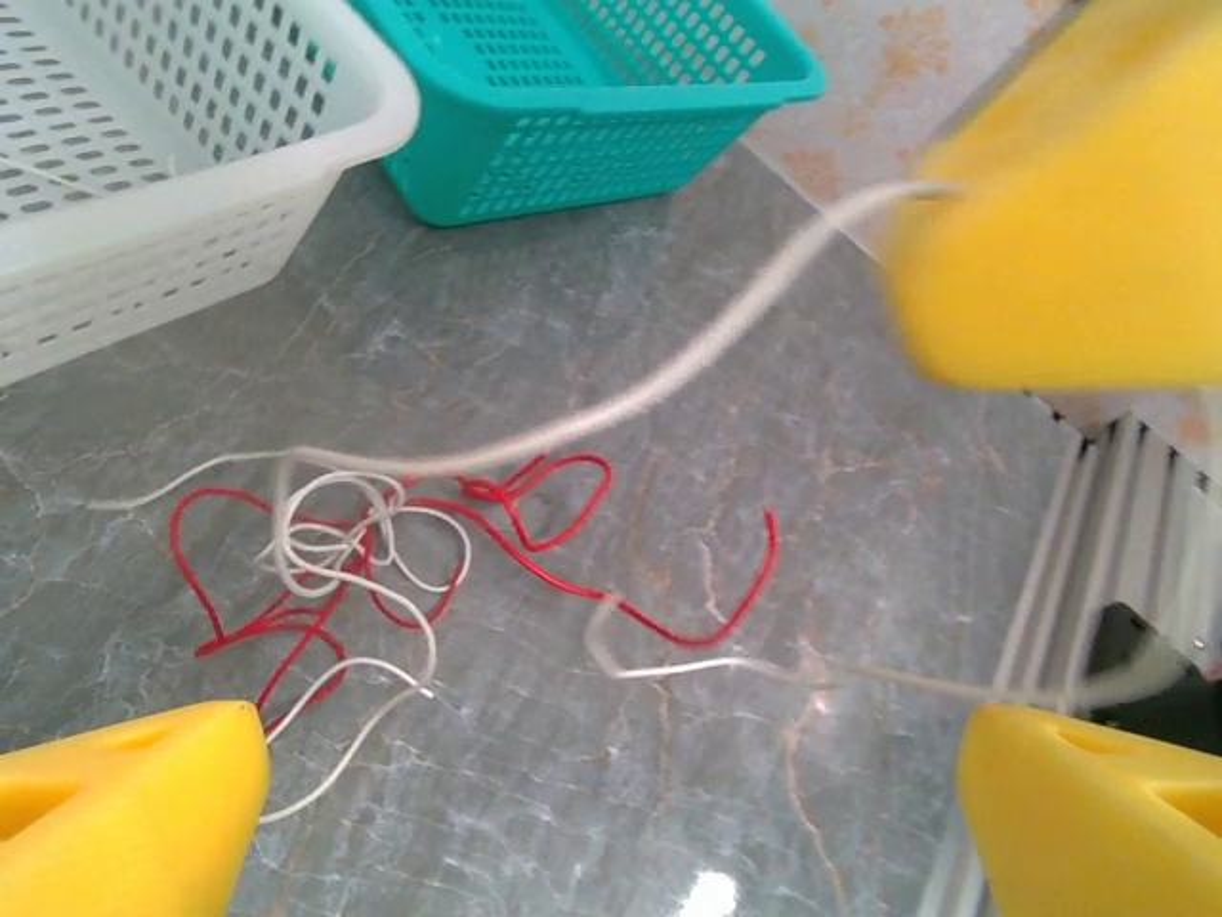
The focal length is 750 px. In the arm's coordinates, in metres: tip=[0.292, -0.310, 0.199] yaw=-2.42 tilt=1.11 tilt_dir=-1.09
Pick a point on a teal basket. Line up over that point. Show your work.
Teal basket: at (558, 104)
Where the gripper would land: (366, 881)
Gap right in the image ~ 0.010 m
Gap up in the image ~ 0.264 m
Image right, in the arm's axes = (cos(yaw), sin(yaw)) = (cos(-2.42), sin(-2.42)) = (-0.751, -0.661)
Image up, in the arm's axes = (-sin(yaw), cos(yaw)) = (0.661, -0.751)
Move = gap right * image right + gap up * image up = 0.010 * (-0.751, -0.661) + 0.264 * (0.661, -0.751) = (0.167, -0.205) m
Target = tip + move = (0.292, -0.310) + (0.167, -0.205) = (0.459, -0.515) m
Length of the move = sqrt(0.167**2 + (-0.205)**2) = 0.264 m
Already lined up (within 0.02 m)? 0.264 >= 0.02, so no
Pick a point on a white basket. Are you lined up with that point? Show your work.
White basket: at (210, 119)
Where the gripper would land: (366, 881)
Gap right in the image ~ -0.122 m
Gap up in the image ~ 0.276 m
Image right, in the arm's axes = (cos(yaw), sin(yaw)) = (cos(-2.42), sin(-2.42)) = (-0.751, -0.661)
Image up, in the arm's axes = (-sin(yaw), cos(yaw)) = (0.661, -0.751)
Move = gap right * image right + gap up * image up = -0.122 * (-0.751, -0.661) + 0.276 * (0.661, -0.751) = (0.274, -0.127) m
Target = tip + move = (0.292, -0.310) + (0.274, -0.127) = (0.566, -0.437) m
Length of the move = sqrt(0.274**2 + (-0.127)**2) = 0.302 m
Lined up (within 0.02 m)? 0.302 >= 0.02, so no
